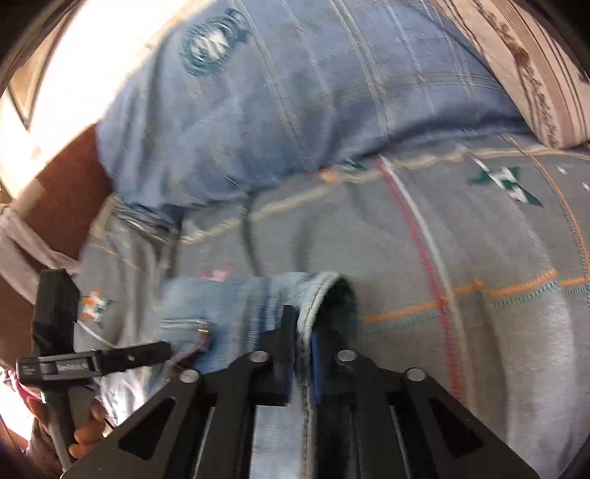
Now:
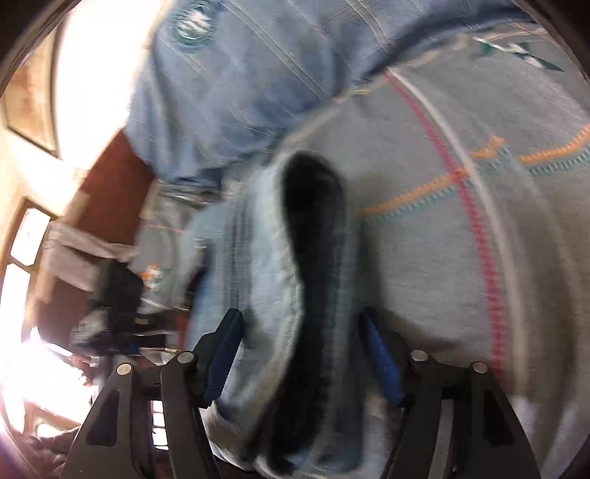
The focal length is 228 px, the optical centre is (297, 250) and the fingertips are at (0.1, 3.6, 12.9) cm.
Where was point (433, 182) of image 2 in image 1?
[419, 304]
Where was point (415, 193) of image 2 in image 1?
[403, 311]
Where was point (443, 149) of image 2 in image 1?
[432, 275]
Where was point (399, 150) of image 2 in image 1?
[390, 264]
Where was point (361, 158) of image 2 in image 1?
[353, 262]
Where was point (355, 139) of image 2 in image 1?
[346, 237]
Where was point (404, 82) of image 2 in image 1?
[401, 189]
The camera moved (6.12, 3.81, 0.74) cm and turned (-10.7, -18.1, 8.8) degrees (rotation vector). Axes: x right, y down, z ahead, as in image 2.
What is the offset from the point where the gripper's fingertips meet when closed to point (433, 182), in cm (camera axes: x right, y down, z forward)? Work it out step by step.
In image 1: (419, 304)
Lens distortion: large, but it has little effect on this depth
Corrected for the turn = (419, 304) rotated by (10.7, 18.1, -8.8) degrees = (536, 239)
Parallax in x = 536 − 433 = 103 px
Pixels from centre = 536 − 297 = 239 px
Depth = (focal length × move right − pixels from centre × move ahead) / parallax = (228 × 6.12 − 239 × 0.74) / 103 = (1395.36 − 176.86) / 103 = 1218.5 / 103 = 11.8 cm
Right of the camera ≈ 8.4 cm
Down from the camera ≈ -4.2 cm
From the fingertips = (right, down, depth) − fingertips = (8.4, -4.2, 11.8) − (0.1, 3.6, 12.9) = (8.3, -7.8, -1.1) cm
Between the fingers? no
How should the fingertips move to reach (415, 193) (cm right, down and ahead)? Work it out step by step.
In image 1: (403, 311)
Lens distortion: large, but it has little effect on this depth
Corrected for the turn = (403, 311) rotated by (10.7, 18.1, -8.8) degrees = (512, 249)
Parallax in x = 512 − 415 = 97 px
Pixels from centre = 512 − 297 = 215 px
Depth = (focal length × move right − pixels from centre × move ahead) / parallax = (228 × 6.12 − 215 × 0.74) / 97 = (1395.36 − 159.1) / 97 = 1236.26 / 97 = 12.7 cm
Right of the camera ≈ 7.4 cm
Down from the camera ≈ -3.6 cm
From the fingertips = (right, down, depth) − fingertips = (7.4, -3.6, 12.7) − (0.1, 3.6, 12.9) = (7.3, -7.2, -0.2) cm
Between the fingers? no
